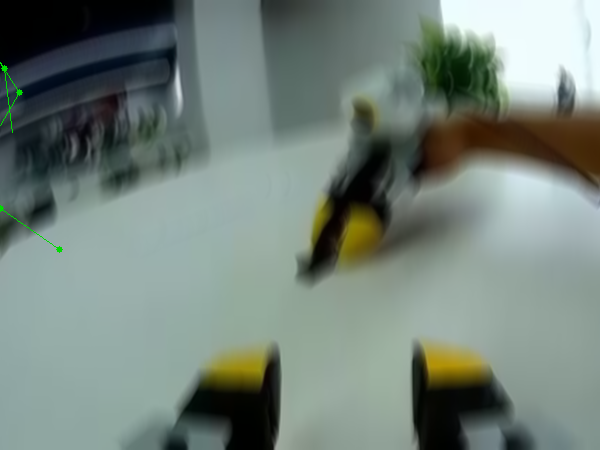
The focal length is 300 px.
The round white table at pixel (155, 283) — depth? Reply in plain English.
I'd estimate 10.4 in.
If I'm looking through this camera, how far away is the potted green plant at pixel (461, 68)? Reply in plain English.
Close to 27.1 in.
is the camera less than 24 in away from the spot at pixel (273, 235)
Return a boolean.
True
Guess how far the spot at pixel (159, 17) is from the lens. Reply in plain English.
Roughly 118.4 in.
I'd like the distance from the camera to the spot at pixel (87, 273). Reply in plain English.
11.9 in from the camera.
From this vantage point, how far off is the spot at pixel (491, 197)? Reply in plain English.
Its depth is about 13.1 in.
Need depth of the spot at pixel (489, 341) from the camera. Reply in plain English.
Estimated at 5.6 in.
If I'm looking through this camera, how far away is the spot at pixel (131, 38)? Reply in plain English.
124.8 in, roughly.
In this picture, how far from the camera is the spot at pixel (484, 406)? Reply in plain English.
I'd estimate 2.4 in.
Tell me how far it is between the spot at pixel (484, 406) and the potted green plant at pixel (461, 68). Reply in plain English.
My estimate is 35.8 in.
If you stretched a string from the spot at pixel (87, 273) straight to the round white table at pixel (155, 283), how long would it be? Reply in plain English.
Just about 5.2 in.
